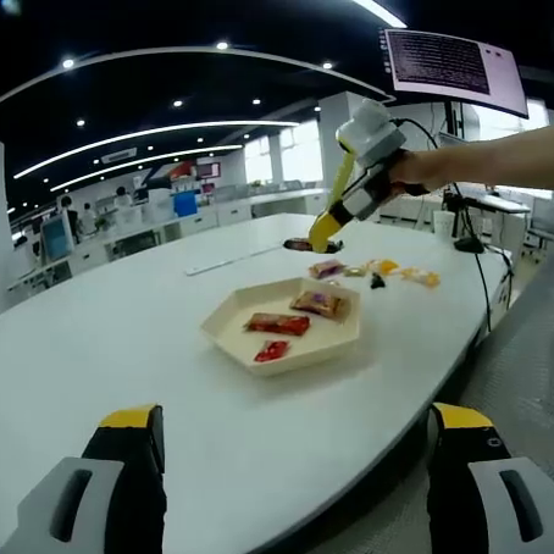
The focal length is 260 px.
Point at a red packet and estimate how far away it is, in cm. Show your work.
Location: (277, 325)
Edge pixels: (248, 322), (309, 326)
Size in pixels = sqrt((309 - 248)^2 + (326 - 322)^2) = 61 px
Actual size: about 8.3 cm
Distance from the camera = focal length * actual size / size in pixels = 260 * 8.3 / 61 = 35.4 cm
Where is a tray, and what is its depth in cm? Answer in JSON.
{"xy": [230, 328], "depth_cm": 35.5}
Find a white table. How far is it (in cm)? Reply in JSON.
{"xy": [76, 353], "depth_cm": 32.3}
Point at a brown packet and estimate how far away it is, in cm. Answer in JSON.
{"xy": [320, 303], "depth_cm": 36.8}
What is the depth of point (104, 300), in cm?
53.1
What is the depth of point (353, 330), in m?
0.32
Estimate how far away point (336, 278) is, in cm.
49.8
